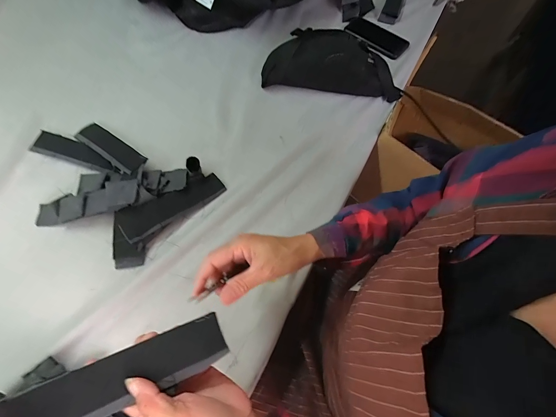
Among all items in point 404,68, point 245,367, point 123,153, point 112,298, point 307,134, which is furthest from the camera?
point 404,68

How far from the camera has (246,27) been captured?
2.215ft

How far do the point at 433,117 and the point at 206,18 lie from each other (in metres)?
0.73

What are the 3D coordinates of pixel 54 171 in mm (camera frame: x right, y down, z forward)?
(-426, -70, 526)

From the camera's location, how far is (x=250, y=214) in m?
0.51

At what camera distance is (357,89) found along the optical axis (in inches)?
23.83

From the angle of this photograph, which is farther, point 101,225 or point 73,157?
point 73,157

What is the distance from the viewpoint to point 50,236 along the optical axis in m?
0.48

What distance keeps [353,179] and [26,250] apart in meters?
0.62

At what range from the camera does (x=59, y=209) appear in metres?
0.48

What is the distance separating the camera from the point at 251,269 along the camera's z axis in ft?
0.97

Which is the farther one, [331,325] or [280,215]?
[280,215]

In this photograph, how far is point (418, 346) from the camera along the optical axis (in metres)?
0.21

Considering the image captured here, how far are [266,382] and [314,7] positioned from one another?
0.85 m

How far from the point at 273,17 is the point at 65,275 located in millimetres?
687

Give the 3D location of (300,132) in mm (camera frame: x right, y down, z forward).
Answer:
(47, -159, 575)

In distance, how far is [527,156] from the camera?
8.94 inches

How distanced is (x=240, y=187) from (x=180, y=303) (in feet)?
0.73

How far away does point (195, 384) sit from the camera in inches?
10.44

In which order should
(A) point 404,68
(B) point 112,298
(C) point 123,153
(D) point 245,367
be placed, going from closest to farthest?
1. (D) point 245,367
2. (B) point 112,298
3. (C) point 123,153
4. (A) point 404,68

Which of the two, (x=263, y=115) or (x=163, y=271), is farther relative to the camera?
(x=263, y=115)

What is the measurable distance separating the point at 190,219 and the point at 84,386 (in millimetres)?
290

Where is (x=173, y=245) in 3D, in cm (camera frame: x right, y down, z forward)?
(-17.6, 6.3, 46.4)
